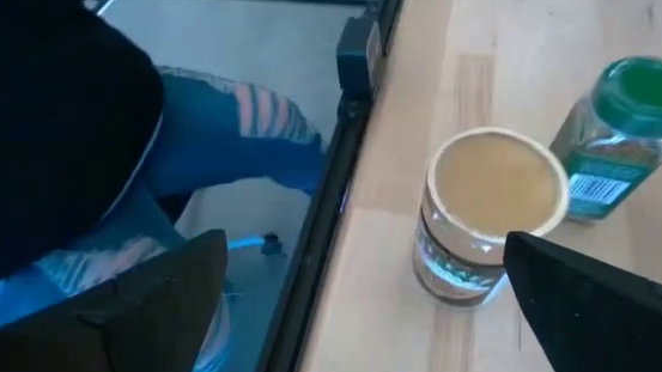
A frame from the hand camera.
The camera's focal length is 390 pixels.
in my own camera frame should I move up or down so I'm pointing straight at the green-lidded jar at pixel <623, 124>
(a) up
(b) down

a

What forward advance puts the fingertips level with the green-lidded jar at pixel <623, 124>?
(a) 0.04 m
(b) 0.09 m
(c) 0.19 m

b

How big is the sideways gap from the hand to the green-lidded jar at pixel <623, 124>, and which way?
(a) 0.13 m left
(b) 0.13 m right

b

How far away from the fingertips is the beige-lidded jar at pixel <486, 213>?
(a) 0.13 m
(b) 0.04 m
(c) 0.07 m

c

